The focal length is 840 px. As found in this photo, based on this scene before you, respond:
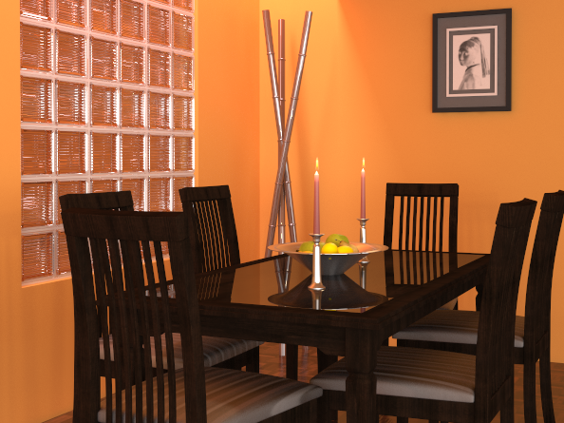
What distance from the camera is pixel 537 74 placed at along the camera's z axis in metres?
3.65

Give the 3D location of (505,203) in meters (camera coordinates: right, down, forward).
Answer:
(0.47, -0.02, 1.76)

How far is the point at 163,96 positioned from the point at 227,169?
23.2 inches

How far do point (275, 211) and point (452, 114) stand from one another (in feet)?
3.04

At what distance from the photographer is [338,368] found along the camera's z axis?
6.43 feet

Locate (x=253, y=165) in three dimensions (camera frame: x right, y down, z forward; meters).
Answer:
(-0.14, -0.23, 4.22)

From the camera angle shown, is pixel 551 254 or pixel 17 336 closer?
pixel 551 254

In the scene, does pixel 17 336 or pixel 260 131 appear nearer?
pixel 17 336

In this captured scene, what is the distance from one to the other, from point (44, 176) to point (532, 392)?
1725 mm

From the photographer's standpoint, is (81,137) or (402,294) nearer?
(402,294)

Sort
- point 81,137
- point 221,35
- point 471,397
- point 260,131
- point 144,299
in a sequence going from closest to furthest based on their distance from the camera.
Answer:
point 144,299, point 471,397, point 81,137, point 221,35, point 260,131

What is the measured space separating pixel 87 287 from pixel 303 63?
2.35 m

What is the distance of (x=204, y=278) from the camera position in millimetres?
2271

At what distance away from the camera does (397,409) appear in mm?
1870

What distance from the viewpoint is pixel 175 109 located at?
361 cm

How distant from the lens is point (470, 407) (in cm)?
181

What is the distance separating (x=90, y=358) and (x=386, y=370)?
661 millimetres

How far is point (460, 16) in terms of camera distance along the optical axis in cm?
377

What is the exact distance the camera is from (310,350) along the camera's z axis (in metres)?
3.97

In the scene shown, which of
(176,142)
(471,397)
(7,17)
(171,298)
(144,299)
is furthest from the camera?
(176,142)

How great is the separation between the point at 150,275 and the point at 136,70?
1.96 meters

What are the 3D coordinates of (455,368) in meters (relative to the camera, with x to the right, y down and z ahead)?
(0.40, 0.36, 1.92)

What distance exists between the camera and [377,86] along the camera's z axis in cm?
398
